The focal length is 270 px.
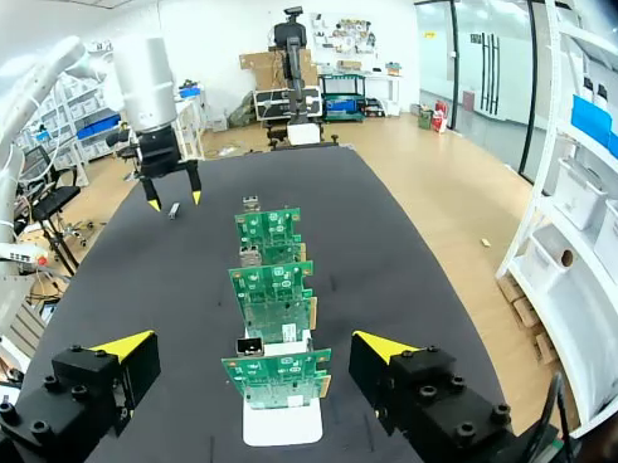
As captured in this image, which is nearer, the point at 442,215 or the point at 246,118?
the point at 442,215

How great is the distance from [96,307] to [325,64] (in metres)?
4.263

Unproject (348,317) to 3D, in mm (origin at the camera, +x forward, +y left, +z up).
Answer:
(327, -52, -109)

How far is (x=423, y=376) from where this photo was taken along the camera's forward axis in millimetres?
66

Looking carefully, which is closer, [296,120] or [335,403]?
[335,403]

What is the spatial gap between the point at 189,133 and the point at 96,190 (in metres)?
1.591

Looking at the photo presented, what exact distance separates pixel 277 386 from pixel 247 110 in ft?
11.704

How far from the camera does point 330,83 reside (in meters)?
3.633

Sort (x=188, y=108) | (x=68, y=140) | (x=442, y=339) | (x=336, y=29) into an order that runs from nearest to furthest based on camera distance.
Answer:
(x=442, y=339)
(x=188, y=108)
(x=68, y=140)
(x=336, y=29)

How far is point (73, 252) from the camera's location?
1553 millimetres

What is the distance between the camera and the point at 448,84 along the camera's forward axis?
135.35 inches

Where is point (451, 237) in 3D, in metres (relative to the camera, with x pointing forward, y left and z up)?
(1.590, -0.952, -0.027)

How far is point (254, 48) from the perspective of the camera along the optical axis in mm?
2900

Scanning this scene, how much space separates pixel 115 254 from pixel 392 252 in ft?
1.719

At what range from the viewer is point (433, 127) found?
3504 millimetres

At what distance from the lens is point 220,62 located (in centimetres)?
290.8

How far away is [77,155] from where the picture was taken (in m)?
2.654

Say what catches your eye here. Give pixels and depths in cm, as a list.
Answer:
- optical module (174,210): 53.2 cm
- white holder (283,425): 21.1 cm
- circuit boards (277,379): 15.7 cm
